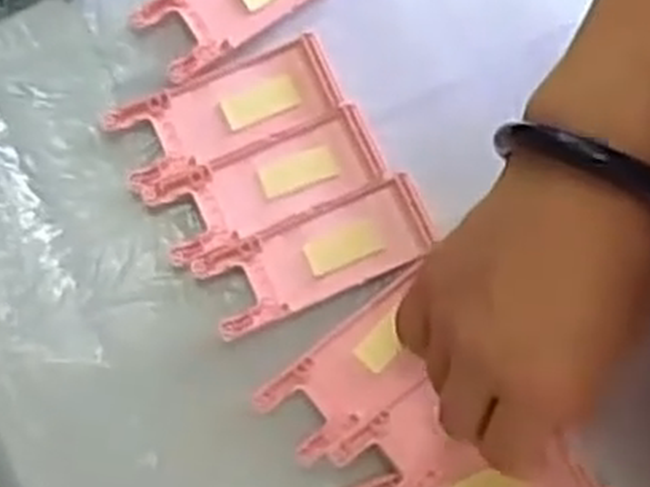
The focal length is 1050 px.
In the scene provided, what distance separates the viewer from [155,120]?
18.53 inches

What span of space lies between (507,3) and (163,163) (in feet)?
0.591

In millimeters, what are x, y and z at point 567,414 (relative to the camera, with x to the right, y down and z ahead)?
(85, 60, 374)

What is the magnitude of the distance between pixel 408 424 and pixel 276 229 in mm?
103

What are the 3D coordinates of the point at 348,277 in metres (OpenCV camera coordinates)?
(0.010, 0.015, 0.467)

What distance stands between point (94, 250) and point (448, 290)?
0.540 ft

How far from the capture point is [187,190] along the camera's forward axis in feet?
1.535

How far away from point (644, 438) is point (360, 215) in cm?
15.6

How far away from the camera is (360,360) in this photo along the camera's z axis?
465mm

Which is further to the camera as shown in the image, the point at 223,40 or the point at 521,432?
the point at 223,40

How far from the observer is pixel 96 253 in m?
0.456

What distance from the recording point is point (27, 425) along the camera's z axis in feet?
1.466

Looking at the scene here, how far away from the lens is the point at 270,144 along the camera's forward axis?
479 millimetres

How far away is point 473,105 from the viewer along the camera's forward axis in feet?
1.633

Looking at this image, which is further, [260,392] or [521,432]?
[260,392]

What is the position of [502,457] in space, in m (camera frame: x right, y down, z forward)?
(0.064, 0.077, 0.384)

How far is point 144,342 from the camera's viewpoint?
0.456 metres

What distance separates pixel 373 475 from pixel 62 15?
0.812 feet

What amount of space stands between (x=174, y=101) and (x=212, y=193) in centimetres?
4.6

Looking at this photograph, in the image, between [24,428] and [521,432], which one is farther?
[24,428]

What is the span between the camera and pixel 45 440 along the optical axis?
0.447 meters
